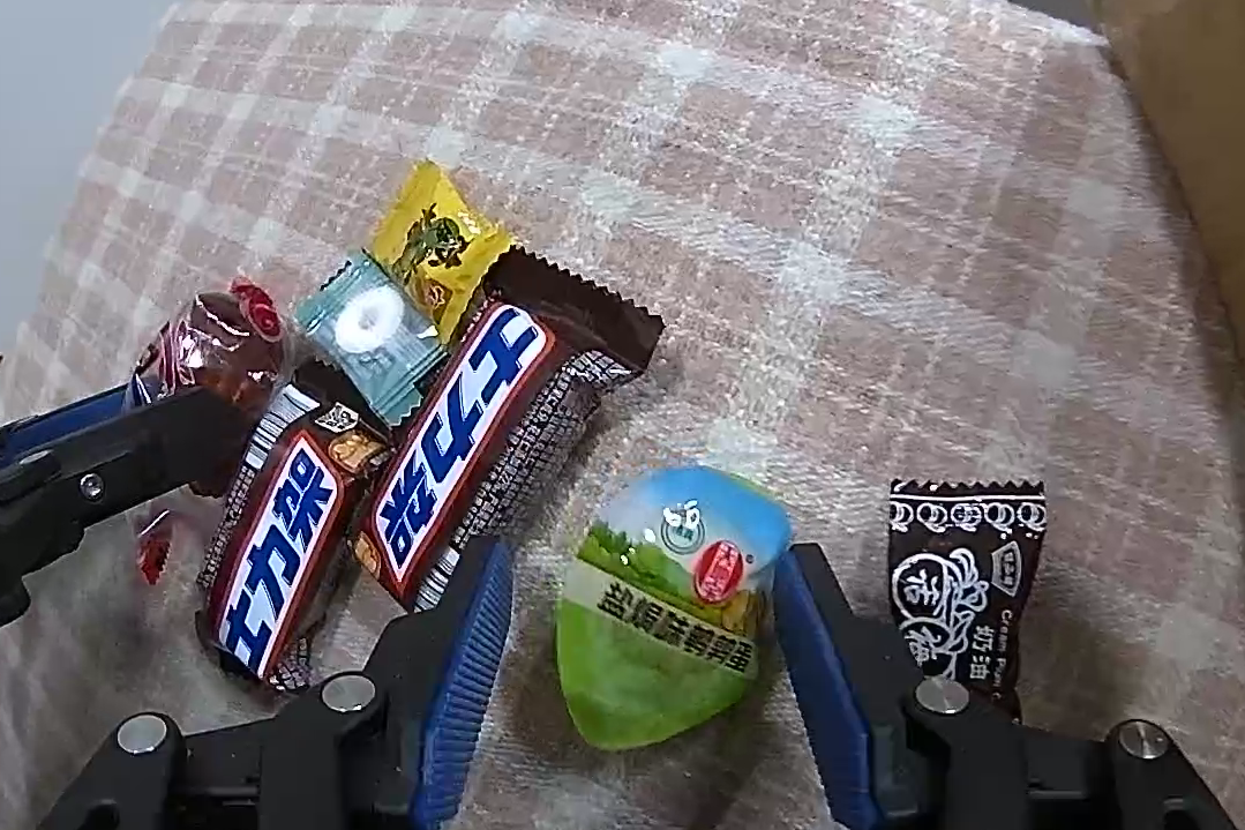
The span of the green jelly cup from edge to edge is 3.4 cm.
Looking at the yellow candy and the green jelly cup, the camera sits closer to the green jelly cup.
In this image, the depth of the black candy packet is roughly 10.6 cm.
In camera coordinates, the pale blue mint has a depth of 15.4 cm.
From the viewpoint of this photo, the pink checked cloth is 14.3 cm away.
